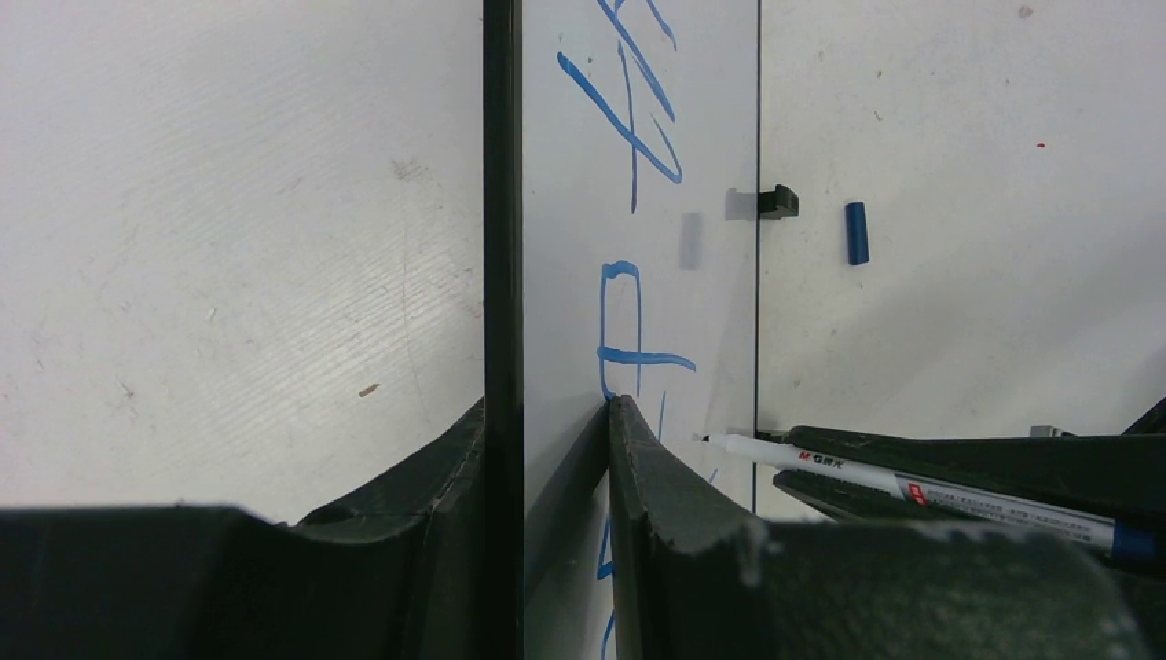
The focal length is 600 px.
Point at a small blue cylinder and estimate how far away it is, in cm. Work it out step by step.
Pixel: (855, 209)
Edges: (854, 202), (859, 264)
Span in pixels = √((859 - 854)² + (264 - 202)²) = 62 px
Actual span ≈ 4.2 cm
Depth = focal length × actual span / span in pixels = 600 × 4.2 / 62 = 40.6 cm
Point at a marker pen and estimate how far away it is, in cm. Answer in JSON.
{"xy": [1124, 542], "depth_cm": 15.3}
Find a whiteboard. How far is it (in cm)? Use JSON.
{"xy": [637, 68], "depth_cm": 16.1}
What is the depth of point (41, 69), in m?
0.305
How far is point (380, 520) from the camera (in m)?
0.071
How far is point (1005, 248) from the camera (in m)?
0.430
